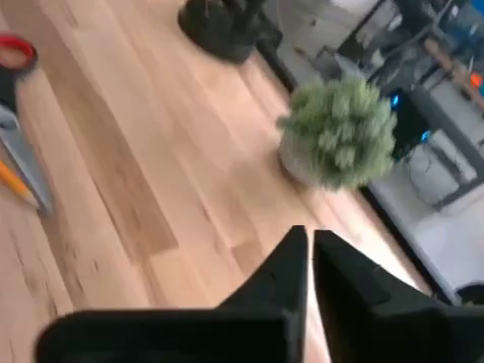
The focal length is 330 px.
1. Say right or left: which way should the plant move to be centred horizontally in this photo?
Left.
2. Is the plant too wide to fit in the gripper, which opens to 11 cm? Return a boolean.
True
